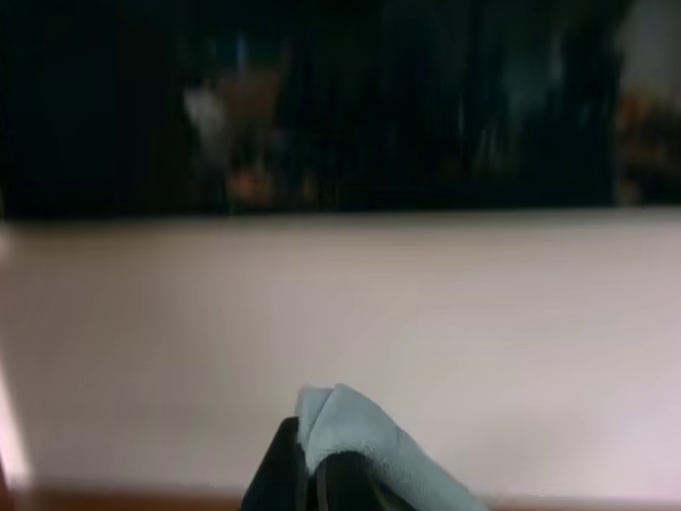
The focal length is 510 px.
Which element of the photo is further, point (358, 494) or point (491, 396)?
point (491, 396)

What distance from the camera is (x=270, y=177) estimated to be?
61.8 cm

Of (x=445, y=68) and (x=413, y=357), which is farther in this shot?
(x=413, y=357)

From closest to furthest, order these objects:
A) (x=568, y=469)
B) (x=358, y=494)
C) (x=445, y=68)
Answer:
(x=358, y=494) → (x=445, y=68) → (x=568, y=469)

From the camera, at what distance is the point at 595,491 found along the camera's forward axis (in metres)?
0.687

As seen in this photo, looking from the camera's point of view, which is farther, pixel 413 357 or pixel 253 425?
pixel 253 425

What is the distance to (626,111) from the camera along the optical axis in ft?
1.892

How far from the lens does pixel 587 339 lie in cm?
61.9

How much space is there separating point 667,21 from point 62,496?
97.9 cm

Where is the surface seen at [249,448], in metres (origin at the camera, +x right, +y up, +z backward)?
(-0.127, -0.270, -0.704)

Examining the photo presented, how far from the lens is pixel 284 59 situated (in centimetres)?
57.6

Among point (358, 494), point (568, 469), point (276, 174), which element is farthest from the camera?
point (568, 469)

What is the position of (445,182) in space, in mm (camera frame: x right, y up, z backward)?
(123, 86, -611)

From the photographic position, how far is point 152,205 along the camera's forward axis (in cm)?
63.8

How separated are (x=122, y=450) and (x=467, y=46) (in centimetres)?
70.0

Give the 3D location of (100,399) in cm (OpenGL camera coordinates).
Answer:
(-33.7, -20.2, -69.7)

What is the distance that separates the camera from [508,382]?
64.4 centimetres

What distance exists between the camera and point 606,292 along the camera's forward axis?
1.966 ft

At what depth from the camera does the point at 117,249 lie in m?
0.624

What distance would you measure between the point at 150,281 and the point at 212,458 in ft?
0.896

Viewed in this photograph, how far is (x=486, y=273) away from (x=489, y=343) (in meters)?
0.090

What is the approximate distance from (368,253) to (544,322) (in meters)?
0.226

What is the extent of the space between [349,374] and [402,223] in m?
0.206
